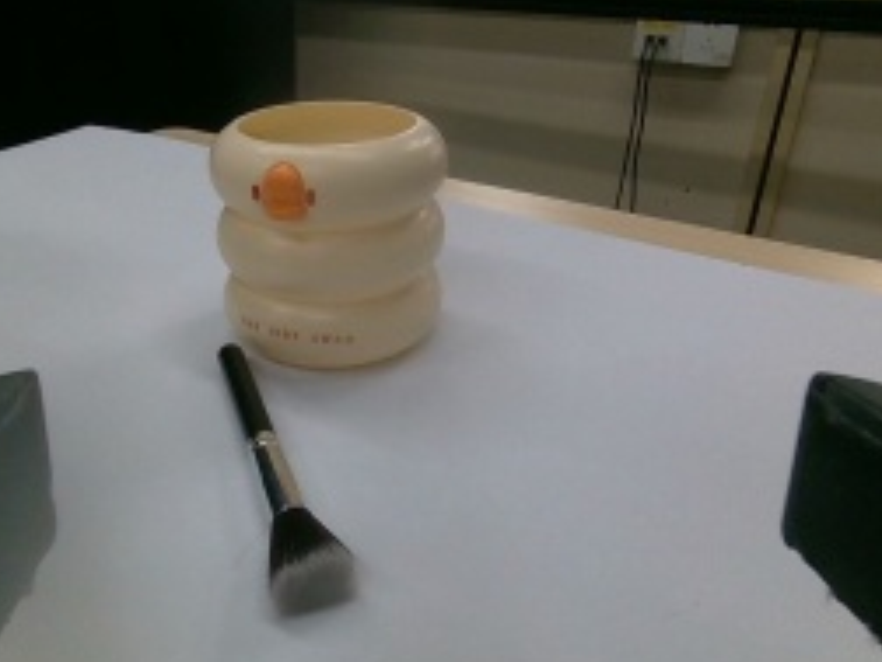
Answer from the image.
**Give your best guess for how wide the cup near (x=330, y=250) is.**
9.6 centimeters

